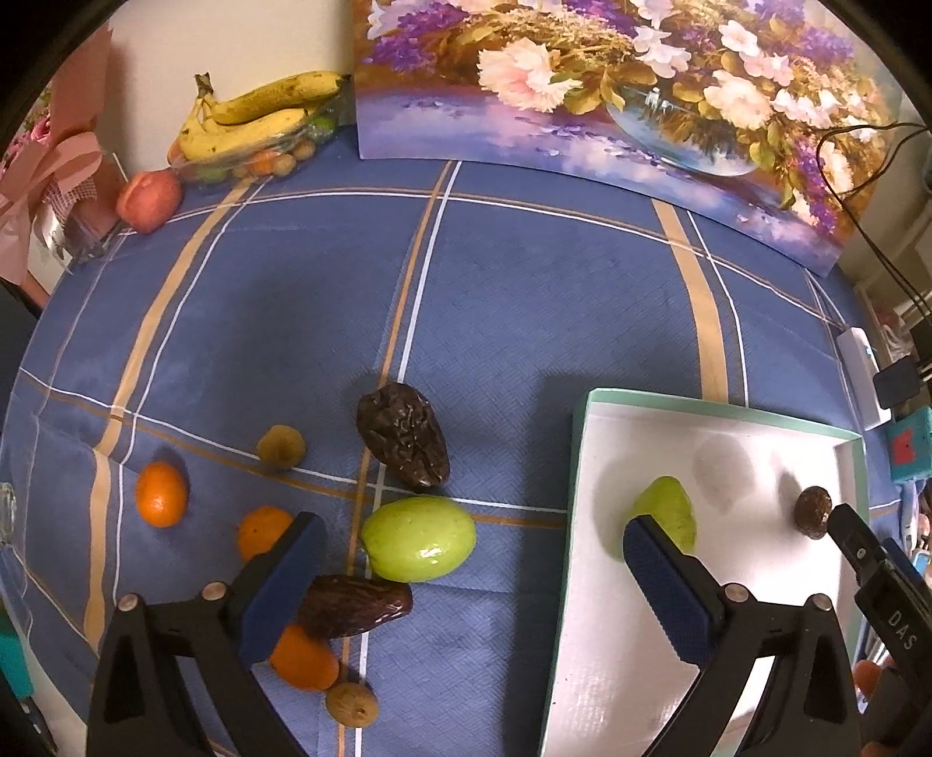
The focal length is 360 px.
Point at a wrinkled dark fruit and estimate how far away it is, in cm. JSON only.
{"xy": [396, 421], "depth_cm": 16.2}
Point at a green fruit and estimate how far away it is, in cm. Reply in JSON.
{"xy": [415, 540], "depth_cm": 14.1}
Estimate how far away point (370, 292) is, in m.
0.218
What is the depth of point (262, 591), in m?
0.065
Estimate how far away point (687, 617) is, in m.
0.063
